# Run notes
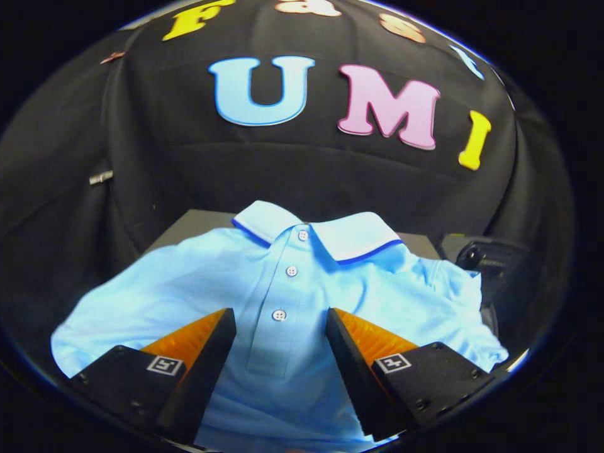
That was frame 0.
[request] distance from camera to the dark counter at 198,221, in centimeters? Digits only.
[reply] 27.7
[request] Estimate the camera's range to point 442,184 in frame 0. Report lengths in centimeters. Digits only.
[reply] 67.2
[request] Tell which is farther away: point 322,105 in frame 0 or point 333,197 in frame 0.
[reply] point 333,197 in frame 0
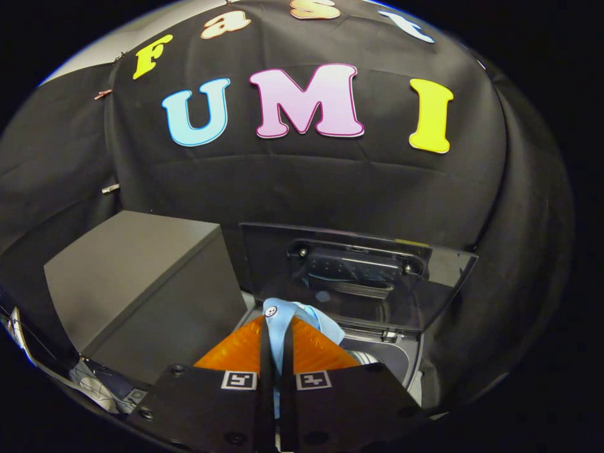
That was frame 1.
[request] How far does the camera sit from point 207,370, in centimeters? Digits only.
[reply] 5.7
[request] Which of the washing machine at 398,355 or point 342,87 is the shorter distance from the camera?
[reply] washing machine at 398,355
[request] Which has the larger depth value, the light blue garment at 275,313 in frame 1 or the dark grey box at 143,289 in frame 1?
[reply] dark grey box
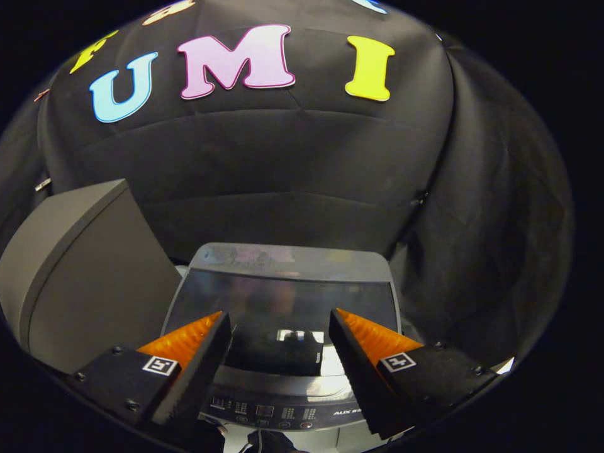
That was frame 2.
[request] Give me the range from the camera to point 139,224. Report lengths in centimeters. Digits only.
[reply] 23.4
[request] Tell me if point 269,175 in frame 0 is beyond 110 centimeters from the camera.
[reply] No
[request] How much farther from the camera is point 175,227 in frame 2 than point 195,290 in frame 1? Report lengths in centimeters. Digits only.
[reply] 49.8
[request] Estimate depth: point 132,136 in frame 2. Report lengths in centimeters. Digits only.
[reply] 46.6
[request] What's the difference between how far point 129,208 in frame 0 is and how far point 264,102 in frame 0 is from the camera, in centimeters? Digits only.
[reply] 8.6
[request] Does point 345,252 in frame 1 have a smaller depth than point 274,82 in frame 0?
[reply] Yes
